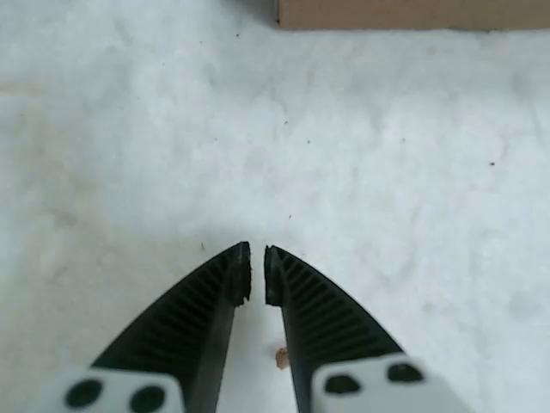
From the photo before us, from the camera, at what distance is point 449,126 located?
140 mm

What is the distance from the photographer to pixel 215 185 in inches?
5.53

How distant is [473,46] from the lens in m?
0.14

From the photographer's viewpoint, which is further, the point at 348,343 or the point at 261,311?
the point at 261,311

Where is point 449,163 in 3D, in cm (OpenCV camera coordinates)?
(5.9, -1.6, 13.9)

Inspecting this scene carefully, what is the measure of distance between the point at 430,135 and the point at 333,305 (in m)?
0.08

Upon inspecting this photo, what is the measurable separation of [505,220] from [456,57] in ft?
0.20

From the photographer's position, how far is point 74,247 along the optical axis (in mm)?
139

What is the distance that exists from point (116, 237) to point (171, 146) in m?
0.04

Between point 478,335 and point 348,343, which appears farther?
point 478,335

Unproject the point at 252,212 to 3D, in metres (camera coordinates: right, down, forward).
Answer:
(-0.011, 0.002, 0.139)

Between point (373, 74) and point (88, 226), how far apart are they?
0.386ft

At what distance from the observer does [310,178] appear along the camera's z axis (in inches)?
5.51

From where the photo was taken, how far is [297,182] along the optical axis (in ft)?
0.46

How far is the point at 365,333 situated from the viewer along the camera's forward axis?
0.297ft

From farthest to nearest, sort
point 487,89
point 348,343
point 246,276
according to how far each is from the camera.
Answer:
point 487,89, point 246,276, point 348,343

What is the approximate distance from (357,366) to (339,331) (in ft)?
0.05

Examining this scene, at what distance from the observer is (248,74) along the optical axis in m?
0.14

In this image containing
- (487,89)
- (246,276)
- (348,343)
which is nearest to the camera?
(348,343)

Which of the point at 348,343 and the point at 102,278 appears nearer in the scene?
the point at 348,343

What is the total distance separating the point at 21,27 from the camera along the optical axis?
15.0 centimetres

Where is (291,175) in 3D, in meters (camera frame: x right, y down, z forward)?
(0.003, -0.011, 0.140)

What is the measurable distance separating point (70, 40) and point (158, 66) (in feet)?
0.12
